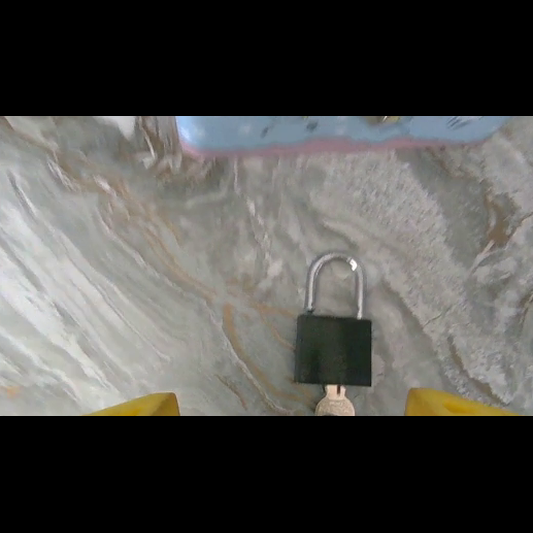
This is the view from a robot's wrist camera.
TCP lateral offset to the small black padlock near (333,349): right: 0.02 meters
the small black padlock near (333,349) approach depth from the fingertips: 0.07 meters
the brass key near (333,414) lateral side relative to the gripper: right
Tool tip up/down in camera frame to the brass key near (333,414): down
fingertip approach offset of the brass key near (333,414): 0.05 meters
